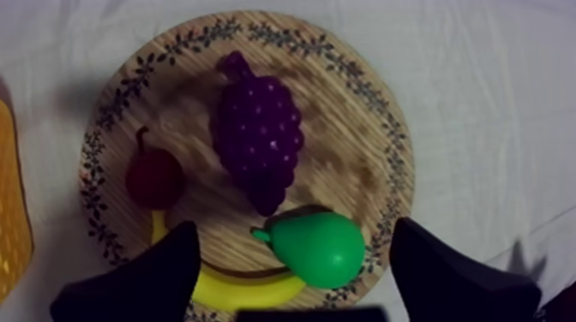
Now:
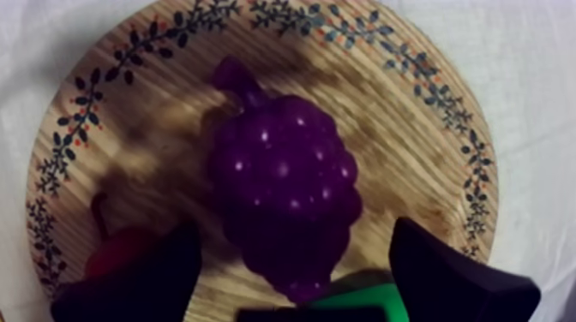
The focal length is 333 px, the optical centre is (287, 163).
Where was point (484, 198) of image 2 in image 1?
[402, 162]
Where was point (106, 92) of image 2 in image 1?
[156, 68]
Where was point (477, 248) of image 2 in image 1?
[400, 201]
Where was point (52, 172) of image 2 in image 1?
[111, 114]
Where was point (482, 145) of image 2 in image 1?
[397, 124]
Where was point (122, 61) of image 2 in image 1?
[169, 50]
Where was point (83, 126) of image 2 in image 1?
[138, 86]
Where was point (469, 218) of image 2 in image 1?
[390, 176]
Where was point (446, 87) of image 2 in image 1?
[369, 83]
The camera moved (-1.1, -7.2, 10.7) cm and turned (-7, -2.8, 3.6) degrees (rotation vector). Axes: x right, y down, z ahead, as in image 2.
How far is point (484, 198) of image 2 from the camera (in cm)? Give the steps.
Match in image 1: (402, 162)
Lens distortion: too large to triangulate
Depth by eye ≈ 20.6 cm
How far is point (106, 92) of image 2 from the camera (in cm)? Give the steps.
Match in image 1: (156, 68)
Lens distortion: too large to triangulate
Depth by eye ≈ 15.8 cm
